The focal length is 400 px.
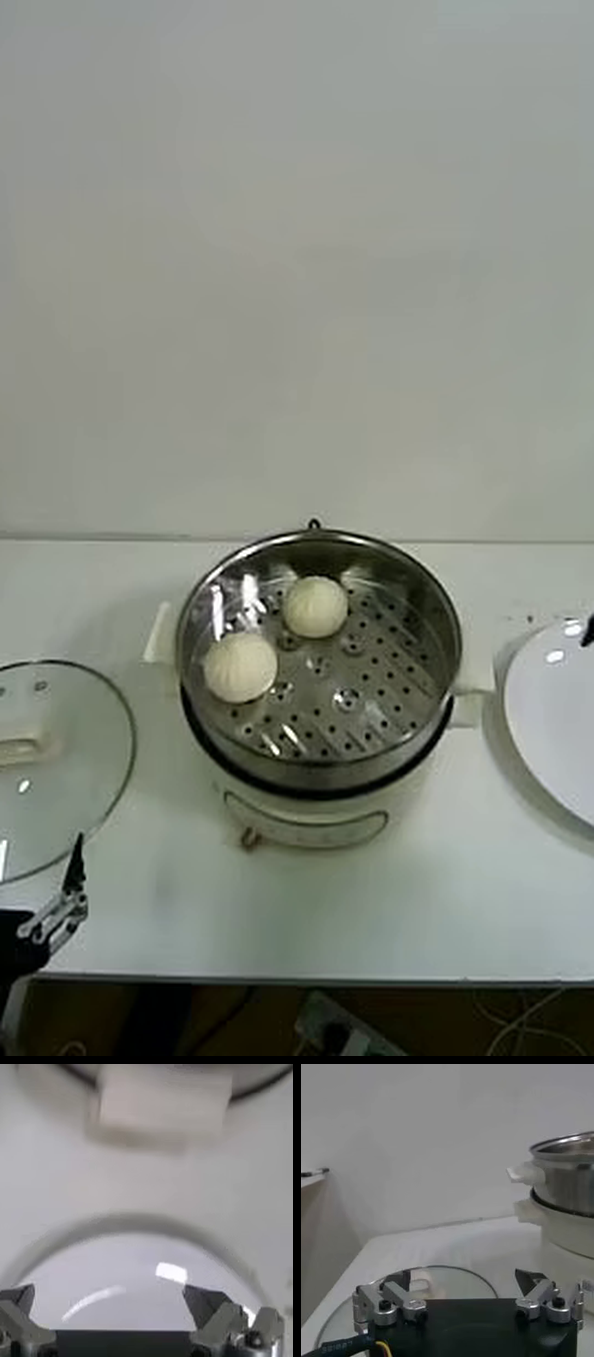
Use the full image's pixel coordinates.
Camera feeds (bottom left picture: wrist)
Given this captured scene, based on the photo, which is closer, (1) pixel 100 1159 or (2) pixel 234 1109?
(1) pixel 100 1159

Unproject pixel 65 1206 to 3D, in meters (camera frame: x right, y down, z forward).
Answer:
(-0.086, -0.004, 0.411)

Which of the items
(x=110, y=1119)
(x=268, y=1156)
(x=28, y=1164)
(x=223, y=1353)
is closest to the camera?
(x=223, y=1353)

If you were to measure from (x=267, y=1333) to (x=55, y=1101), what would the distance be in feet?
1.118

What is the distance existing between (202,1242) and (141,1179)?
0.094 meters

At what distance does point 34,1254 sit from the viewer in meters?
0.395

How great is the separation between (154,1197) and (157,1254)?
61mm

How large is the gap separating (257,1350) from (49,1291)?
0.270 meters

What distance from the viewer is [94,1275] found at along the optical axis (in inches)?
15.79

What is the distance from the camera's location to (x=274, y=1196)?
47.8cm

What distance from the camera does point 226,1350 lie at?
0.163m

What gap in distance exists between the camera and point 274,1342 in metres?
0.163

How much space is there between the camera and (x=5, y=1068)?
0.416 metres

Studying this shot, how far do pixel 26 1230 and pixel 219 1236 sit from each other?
0.207 meters

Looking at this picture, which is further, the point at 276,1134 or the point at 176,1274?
the point at 276,1134

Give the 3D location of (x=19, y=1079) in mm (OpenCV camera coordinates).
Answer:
(-139, -144, 418)

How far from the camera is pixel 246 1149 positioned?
479mm

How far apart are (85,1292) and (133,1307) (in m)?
0.051

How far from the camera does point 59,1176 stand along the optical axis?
41.4 cm

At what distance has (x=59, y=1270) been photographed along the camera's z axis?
39.0 centimetres

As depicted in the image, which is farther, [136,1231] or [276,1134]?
[276,1134]

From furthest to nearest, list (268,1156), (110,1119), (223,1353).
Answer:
(268,1156) > (110,1119) > (223,1353)

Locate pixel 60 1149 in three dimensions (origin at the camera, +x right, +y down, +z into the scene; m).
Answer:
(-0.093, -0.065, 0.419)
